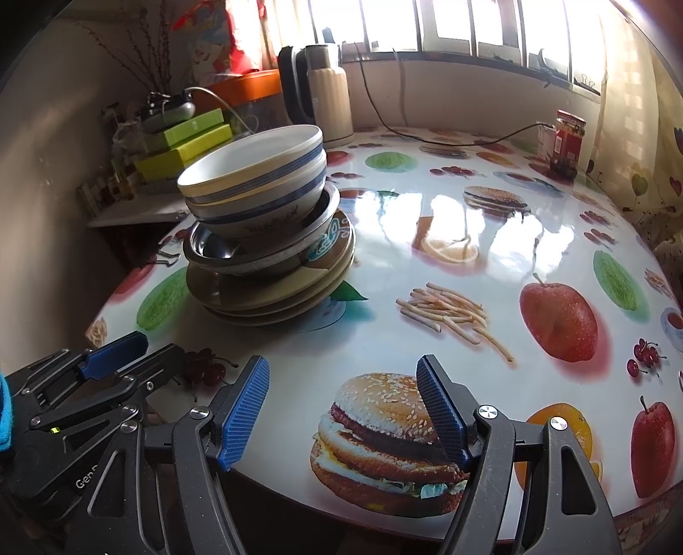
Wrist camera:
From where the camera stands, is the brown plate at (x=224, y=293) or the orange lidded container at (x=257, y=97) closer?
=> the brown plate
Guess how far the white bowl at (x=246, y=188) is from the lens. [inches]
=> roughly 5.3 inches
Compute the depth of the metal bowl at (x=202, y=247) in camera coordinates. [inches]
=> roughly 7.1 inches
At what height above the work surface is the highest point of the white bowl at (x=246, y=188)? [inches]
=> roughly 4.4 inches
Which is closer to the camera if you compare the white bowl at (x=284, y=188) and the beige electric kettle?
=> the white bowl
